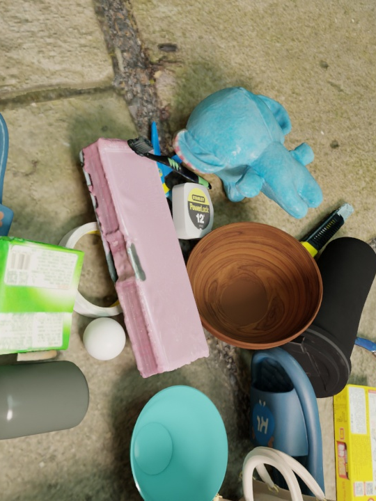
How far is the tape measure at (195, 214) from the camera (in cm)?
71.6
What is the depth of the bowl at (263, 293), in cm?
70.6
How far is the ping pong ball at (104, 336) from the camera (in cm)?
60.5
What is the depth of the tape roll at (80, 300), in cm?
63.0
